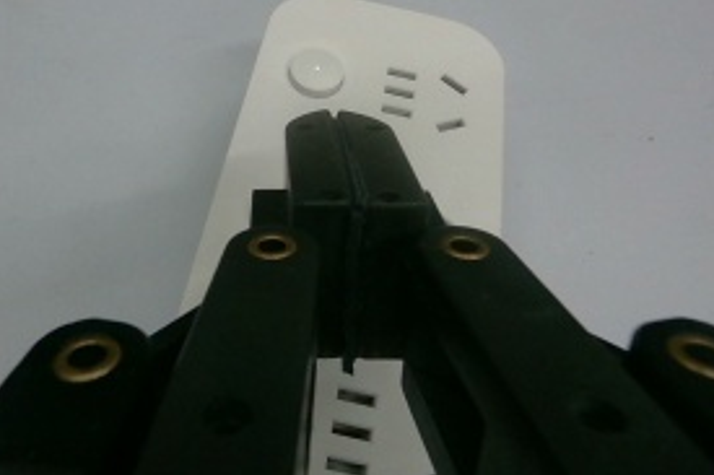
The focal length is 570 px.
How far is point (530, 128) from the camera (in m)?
0.19
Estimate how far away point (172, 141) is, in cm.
17.2
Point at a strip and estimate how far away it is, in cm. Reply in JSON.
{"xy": [445, 68], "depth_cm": 15.4}
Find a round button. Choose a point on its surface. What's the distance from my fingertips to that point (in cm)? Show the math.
Where the fingertips would meet: at (318, 160), depth: about 10.8 cm
Round button: at (318, 71), depth: about 14.8 cm
Ahead = object depth - fingertip depth = 14.8 - 10.8 = 4.0 cm
Right of the fingertips: about 0.2 cm
Down from the fingertips: about -2.5 cm
Straight-line distance = sqrt(ahead^2 + right^2 + down^2) = sqrt(4.0^2 + 0.2^2 + (-2.5)^2) = 4.7 cm
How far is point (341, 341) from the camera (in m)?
0.09
